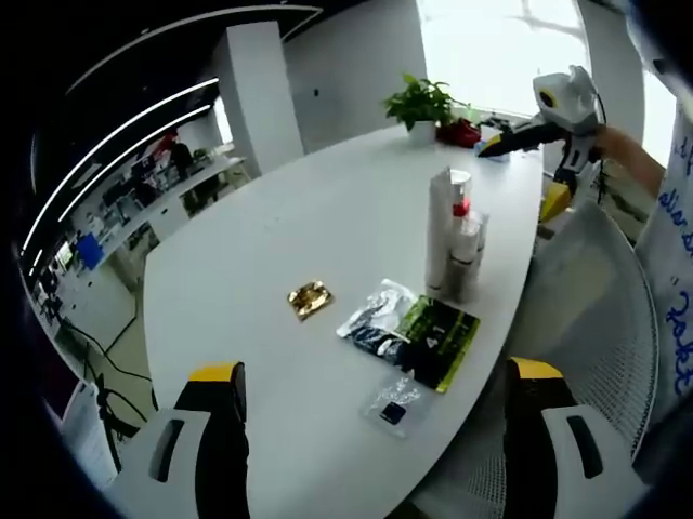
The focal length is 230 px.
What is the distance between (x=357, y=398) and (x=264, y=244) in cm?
41.0

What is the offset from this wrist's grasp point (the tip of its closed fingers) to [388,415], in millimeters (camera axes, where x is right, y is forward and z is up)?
(25, 85, -112)

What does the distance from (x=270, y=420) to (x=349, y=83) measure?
3.080 meters

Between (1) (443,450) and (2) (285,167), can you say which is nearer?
(1) (443,450)

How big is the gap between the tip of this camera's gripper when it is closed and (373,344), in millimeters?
162

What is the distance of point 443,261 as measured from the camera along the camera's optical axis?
0.863 ft

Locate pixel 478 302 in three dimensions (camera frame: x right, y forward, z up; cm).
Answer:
(15.9, 30.1, -5.2)

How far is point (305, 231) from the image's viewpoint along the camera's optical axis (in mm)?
512

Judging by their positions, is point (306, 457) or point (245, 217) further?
point (245, 217)

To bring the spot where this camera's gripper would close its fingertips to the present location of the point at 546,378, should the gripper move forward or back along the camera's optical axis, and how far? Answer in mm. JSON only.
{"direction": "back", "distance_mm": 57}

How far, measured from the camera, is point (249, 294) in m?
0.382

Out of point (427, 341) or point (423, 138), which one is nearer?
point (427, 341)

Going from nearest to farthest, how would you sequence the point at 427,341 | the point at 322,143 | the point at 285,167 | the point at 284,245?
the point at 427,341 < the point at 284,245 < the point at 285,167 < the point at 322,143

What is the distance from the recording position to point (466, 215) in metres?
0.261

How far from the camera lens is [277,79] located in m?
1.859

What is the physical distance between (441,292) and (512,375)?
8.73 inches

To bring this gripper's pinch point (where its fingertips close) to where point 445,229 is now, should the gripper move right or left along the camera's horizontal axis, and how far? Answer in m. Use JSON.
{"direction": "right", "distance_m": 0.086}

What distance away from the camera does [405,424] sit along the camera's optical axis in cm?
19.9

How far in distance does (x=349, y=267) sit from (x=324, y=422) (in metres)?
0.255

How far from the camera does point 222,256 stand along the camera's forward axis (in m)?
0.501

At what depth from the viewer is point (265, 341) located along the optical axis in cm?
30.3

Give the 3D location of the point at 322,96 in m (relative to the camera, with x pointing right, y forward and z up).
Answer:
(-0.607, 2.402, 2.259)

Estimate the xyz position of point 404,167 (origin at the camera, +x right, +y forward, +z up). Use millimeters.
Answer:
(130, 754, 351)

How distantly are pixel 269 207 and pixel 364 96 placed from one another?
2.402 m

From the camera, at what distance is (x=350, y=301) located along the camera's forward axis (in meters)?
0.341

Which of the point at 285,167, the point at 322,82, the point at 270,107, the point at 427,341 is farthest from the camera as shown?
the point at 322,82

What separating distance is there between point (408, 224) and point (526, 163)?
0.729 metres
